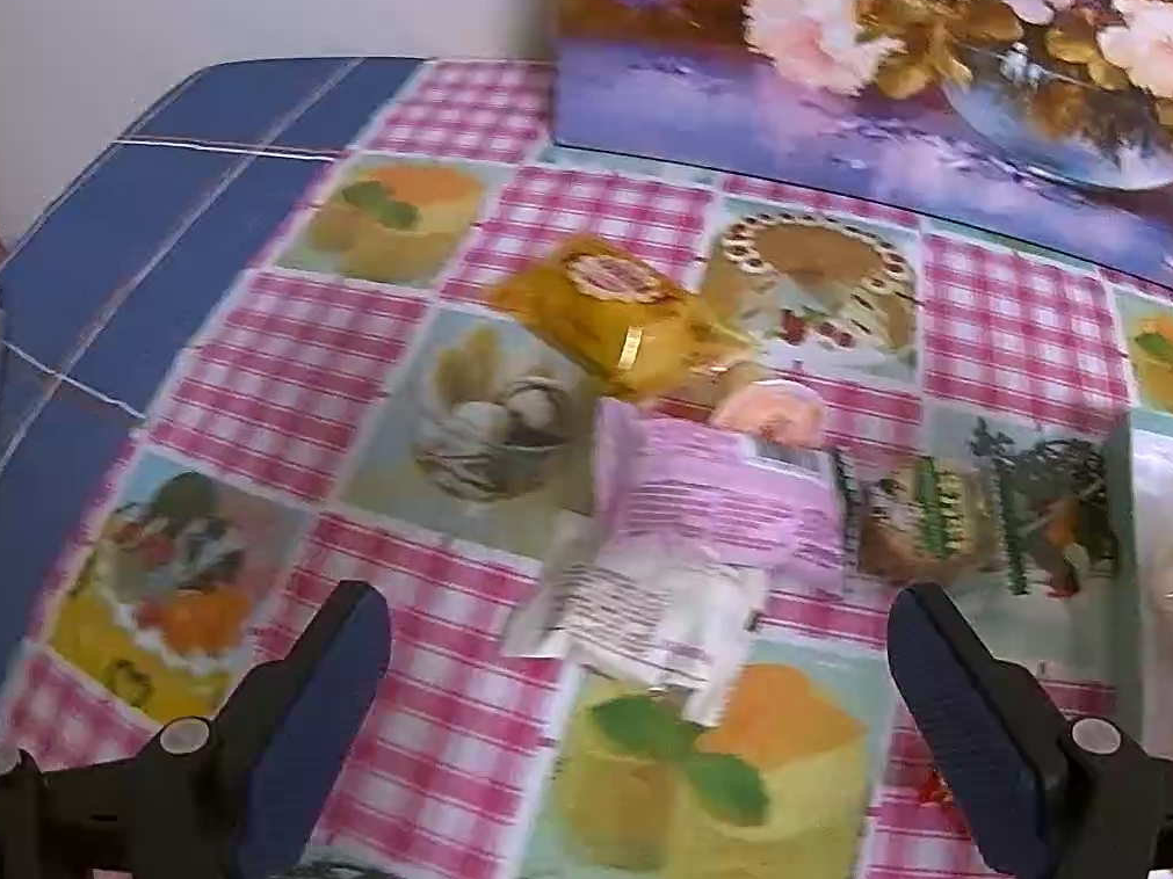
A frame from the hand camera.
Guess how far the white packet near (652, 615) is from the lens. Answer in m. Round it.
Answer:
0.24 meters
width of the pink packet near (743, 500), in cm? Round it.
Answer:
4 centimeters
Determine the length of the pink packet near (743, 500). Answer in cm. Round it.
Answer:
9 centimeters
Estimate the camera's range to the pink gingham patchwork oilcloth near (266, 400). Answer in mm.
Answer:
325 millimeters
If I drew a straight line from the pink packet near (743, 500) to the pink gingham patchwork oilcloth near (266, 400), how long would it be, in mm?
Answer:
240 millimeters
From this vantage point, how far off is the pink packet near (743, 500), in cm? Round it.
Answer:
24 centimeters
